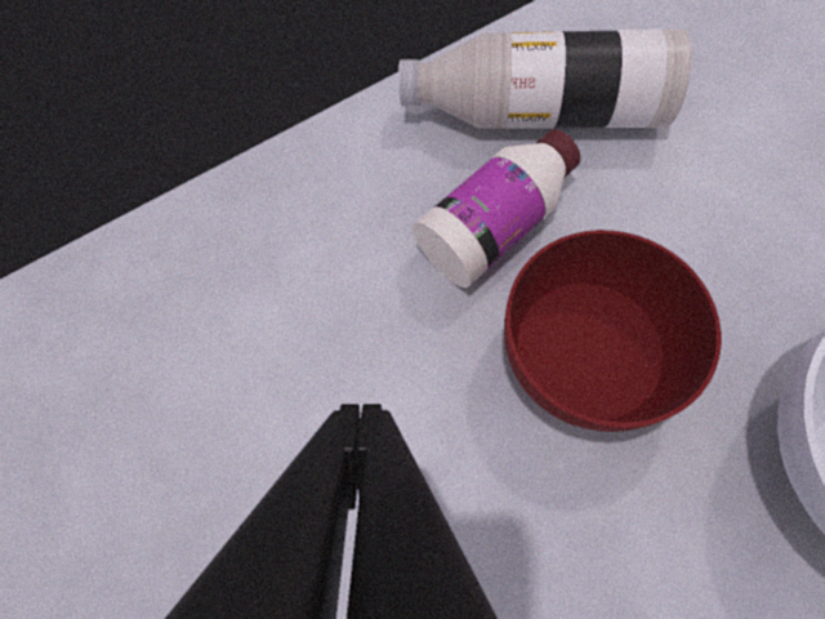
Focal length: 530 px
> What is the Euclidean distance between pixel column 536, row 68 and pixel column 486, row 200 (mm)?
99
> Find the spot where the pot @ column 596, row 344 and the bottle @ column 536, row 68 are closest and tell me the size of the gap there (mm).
101
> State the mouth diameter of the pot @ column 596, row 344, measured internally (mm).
104
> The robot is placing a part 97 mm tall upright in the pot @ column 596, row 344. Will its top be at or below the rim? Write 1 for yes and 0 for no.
0
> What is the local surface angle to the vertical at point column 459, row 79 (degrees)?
44
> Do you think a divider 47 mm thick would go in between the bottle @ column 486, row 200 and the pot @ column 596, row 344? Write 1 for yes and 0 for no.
0
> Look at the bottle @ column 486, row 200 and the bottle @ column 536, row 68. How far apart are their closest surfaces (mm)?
13
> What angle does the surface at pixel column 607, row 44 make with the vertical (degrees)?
90
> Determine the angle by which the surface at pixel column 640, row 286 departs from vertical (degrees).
19
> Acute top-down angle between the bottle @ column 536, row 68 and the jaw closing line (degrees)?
4
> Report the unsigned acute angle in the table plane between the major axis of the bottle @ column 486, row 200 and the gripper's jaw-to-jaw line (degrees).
41
